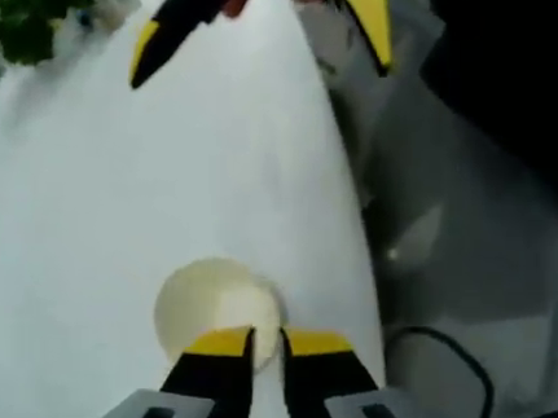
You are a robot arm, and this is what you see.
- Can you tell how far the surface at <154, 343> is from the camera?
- 24.0 cm
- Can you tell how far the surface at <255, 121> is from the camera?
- 32.6 cm
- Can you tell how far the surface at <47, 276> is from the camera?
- 27.5 cm
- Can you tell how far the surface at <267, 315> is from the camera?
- 13.6 cm
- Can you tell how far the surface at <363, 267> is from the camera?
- 25.4 cm
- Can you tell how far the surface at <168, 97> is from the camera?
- 36.0 cm
